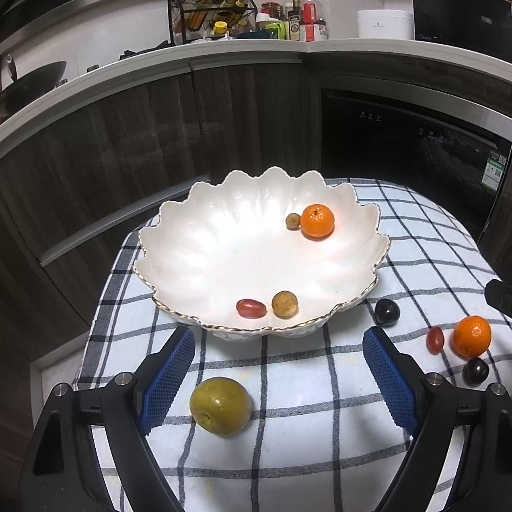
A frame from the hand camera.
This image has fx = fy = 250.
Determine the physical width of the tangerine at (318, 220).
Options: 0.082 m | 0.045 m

0.045 m

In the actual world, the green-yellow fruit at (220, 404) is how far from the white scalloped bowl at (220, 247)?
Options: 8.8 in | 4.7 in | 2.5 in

8.8 in

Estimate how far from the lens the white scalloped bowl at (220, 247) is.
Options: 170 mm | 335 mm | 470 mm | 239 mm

335 mm

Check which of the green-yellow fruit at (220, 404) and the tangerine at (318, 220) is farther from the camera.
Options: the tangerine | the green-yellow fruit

the tangerine

